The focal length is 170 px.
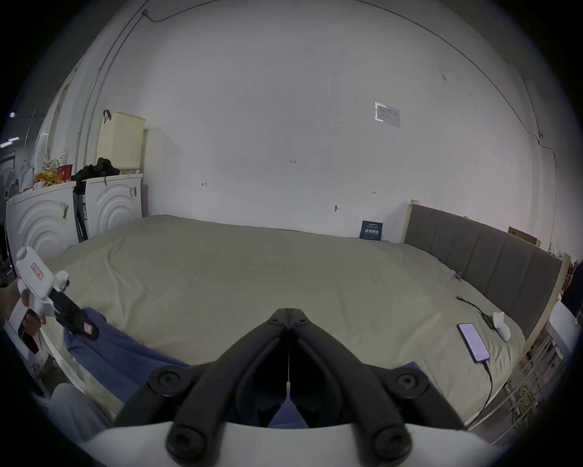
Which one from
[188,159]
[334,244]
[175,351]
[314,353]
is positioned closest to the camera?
[314,353]

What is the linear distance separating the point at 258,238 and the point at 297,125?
0.808 m

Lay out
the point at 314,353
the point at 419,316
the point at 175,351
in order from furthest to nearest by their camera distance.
1. the point at 419,316
2. the point at 175,351
3. the point at 314,353

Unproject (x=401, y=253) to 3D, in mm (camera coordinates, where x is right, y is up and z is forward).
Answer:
(632, -114, 860)

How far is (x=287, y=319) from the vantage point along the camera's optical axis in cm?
9.3

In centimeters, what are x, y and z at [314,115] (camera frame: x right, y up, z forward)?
(16.1, 82.1, 101.3)

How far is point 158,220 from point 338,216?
1.293m

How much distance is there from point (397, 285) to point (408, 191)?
93.9cm

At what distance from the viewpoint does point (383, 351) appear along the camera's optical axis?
28.7cm

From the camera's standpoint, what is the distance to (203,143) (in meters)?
1.071

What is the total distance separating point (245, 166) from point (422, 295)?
1232 millimetres

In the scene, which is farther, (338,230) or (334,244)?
(338,230)

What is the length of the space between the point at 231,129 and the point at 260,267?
102.5 cm

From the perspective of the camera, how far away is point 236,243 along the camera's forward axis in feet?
2.614

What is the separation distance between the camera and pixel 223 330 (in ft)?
1.025

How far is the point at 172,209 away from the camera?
47.44 inches

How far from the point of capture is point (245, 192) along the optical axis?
1167 millimetres

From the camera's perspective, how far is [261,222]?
1219 mm

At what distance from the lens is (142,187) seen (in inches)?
45.48

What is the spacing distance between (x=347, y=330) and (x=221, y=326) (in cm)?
28.8

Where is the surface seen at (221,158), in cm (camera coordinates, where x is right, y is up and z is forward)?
(-50.2, 54.1, 110.4)

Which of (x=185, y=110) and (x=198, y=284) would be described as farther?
(x=185, y=110)

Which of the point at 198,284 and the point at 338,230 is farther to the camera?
the point at 338,230
